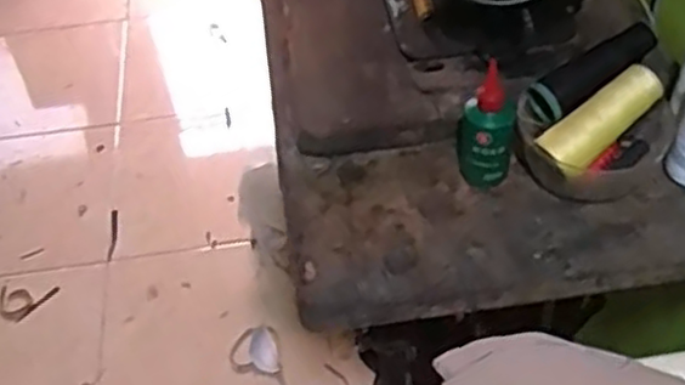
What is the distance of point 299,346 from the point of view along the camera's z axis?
145.7cm

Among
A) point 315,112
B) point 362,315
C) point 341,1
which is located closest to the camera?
point 362,315

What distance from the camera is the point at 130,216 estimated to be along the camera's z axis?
1690 millimetres

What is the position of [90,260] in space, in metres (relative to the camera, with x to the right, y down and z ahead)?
(-0.478, 0.128, 1.612)

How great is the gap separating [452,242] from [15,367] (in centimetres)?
105.4

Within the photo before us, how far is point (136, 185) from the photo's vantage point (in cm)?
174.0

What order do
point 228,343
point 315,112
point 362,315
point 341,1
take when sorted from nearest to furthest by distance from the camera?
1. point 362,315
2. point 315,112
3. point 341,1
4. point 228,343

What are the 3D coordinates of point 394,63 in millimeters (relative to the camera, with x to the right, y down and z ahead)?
(49, -123, 803)

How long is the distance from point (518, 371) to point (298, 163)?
1.000ft

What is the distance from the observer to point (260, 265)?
156.1 centimetres

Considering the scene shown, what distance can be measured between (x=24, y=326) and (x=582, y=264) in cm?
116.7

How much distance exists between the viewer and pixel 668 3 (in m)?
0.829

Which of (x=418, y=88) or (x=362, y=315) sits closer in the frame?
(x=362, y=315)

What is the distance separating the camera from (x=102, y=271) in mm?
1605

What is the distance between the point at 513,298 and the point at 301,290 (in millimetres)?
167

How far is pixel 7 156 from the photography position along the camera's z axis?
184.1 centimetres

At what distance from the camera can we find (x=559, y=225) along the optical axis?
698mm

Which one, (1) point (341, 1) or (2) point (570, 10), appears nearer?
(2) point (570, 10)

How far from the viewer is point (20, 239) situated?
5.465 feet

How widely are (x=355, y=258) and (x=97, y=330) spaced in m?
0.938

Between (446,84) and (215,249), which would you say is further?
(215,249)

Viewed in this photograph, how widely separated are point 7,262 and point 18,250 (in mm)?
32

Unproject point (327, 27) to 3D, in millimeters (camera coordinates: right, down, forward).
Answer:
(-16, -169, 861)
